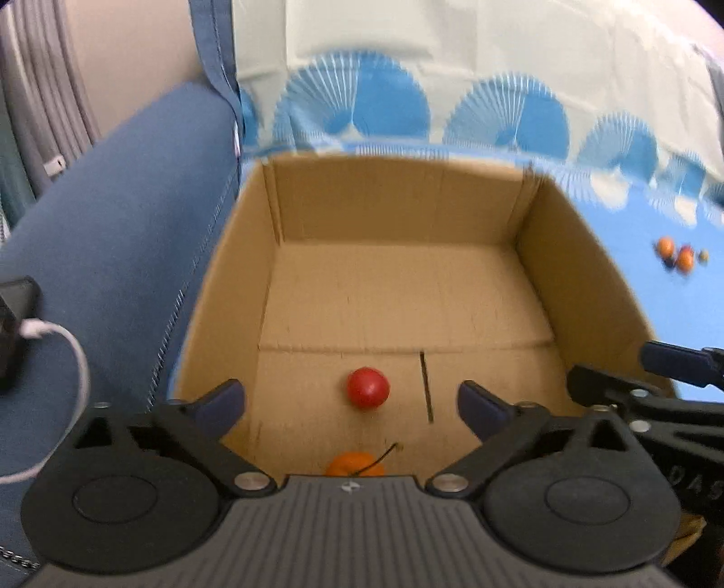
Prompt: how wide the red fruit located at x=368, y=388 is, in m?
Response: approx. 0.03 m

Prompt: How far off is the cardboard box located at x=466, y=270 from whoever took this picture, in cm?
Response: approx. 34 cm

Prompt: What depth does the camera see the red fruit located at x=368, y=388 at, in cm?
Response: approx. 23 cm

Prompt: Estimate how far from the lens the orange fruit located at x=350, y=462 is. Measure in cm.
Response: approx. 19 cm

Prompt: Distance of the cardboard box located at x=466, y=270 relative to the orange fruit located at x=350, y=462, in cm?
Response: approx. 23 cm

